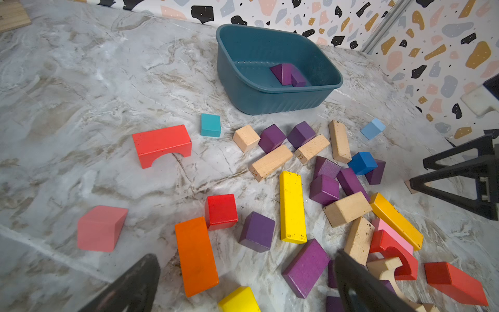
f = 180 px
1. If paint floods the photo upward from the bottom, does the purple bar near (302, 273) stay clear of it longer than the bright blue wooden cube near (210, 120)?
no
2. If the orange block near (200, 274) and the bright blue wooden cube near (210, 120) swapped places, would the orange block near (200, 274) look smaller to the camera afterward?
yes
3. Which of the bright blue wooden cube near (210, 120) or the orange block near (200, 274) would a ball rolled straight from the camera at constant speed take longer to hit, if aimed at each in turn?
the bright blue wooden cube
4. Suppose the bright blue wooden cube near (210, 120) gets packed so it sits right over the purple bar near (302, 273). In the photo, does the bright blue wooden cube near (210, 120) move right or left?
right
5. To crop away whatever lies beyond the bright blue wooden cube near (210, 120), on the side opposite the purple bar near (302, 273), which edge of the image would you trim, right or left?
left
